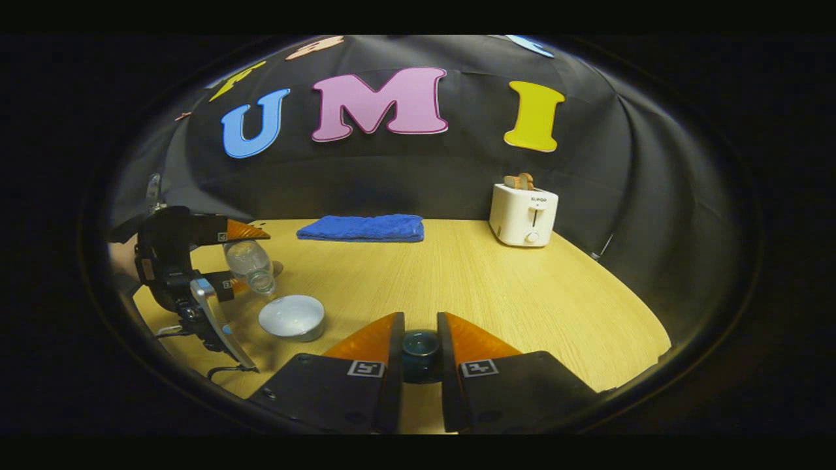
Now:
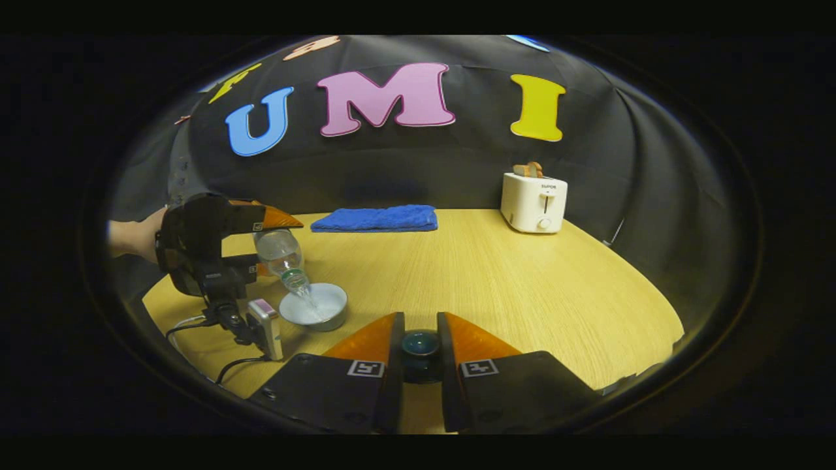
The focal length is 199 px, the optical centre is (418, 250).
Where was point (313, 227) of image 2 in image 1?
[299, 234]
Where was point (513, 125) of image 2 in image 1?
[507, 134]
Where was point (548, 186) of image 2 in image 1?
[539, 199]
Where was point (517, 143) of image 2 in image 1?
[510, 153]
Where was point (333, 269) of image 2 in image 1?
[316, 278]
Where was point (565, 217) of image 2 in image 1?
[554, 230]
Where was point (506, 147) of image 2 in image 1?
[498, 157]
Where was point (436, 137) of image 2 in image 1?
[427, 145]
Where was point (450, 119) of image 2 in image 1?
[443, 127]
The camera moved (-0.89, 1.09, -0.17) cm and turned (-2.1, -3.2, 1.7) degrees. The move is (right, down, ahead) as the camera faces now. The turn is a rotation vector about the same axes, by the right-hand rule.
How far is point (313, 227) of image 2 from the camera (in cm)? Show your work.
In image 1: (299, 234)
Lens distortion: too large to triangulate
Estimated depth: about 48.0 cm
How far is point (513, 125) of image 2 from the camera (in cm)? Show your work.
In image 1: (507, 134)
Lens distortion: too large to triangulate
Estimated depth: about 38.0 cm
